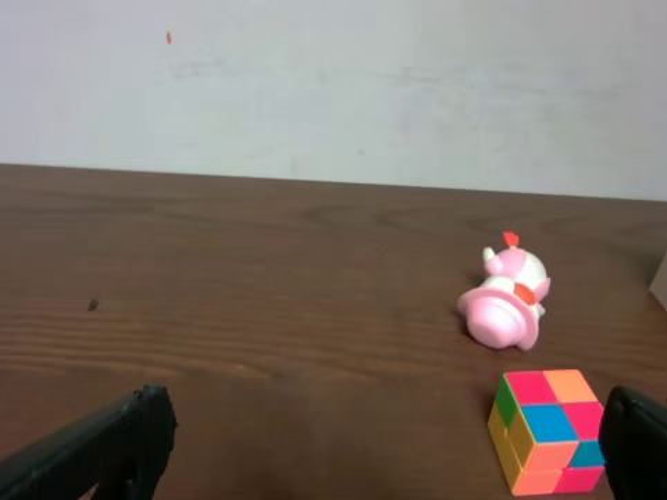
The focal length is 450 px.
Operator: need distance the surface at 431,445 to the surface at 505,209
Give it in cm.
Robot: around 38 cm
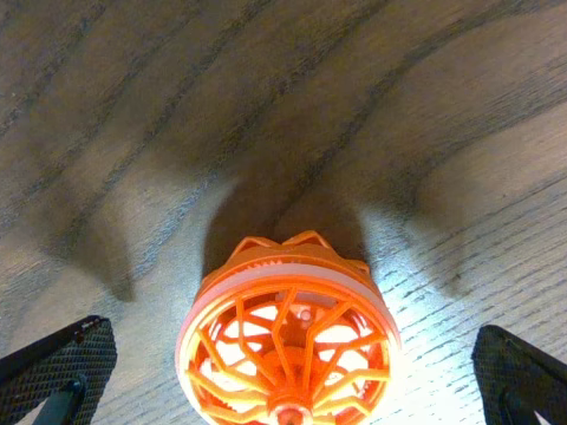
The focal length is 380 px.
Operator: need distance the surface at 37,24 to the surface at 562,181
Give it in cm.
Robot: around 13 cm
